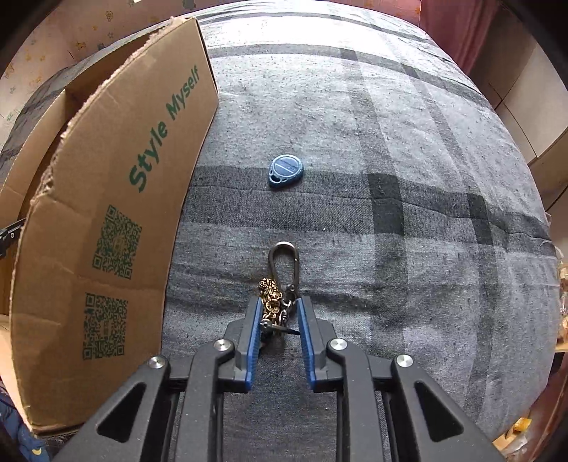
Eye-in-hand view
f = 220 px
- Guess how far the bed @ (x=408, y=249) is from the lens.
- 5.8 inches
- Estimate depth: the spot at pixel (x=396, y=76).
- 8.9 inches
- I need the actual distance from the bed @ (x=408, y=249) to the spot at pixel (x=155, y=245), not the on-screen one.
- 7.1 inches
